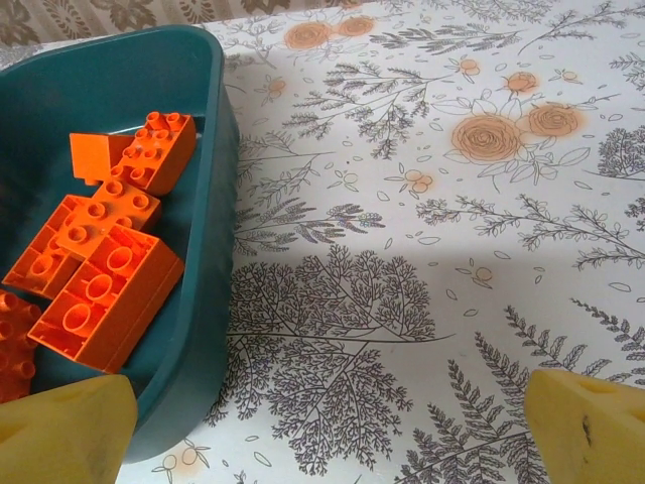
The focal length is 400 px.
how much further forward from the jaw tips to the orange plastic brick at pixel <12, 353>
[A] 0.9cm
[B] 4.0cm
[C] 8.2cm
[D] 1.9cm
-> C
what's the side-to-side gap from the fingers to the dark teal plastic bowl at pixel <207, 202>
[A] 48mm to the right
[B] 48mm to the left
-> B
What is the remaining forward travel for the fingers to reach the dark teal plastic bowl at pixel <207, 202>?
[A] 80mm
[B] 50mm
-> A
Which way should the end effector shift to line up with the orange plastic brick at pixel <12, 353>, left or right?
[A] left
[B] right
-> A
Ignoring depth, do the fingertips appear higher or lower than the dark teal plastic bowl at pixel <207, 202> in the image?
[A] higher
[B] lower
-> B
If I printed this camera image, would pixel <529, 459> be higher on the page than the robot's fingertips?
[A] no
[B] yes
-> A
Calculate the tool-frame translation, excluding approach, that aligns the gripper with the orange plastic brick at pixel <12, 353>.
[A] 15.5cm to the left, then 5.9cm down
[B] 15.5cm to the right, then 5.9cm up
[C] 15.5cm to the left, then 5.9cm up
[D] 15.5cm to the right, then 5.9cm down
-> A
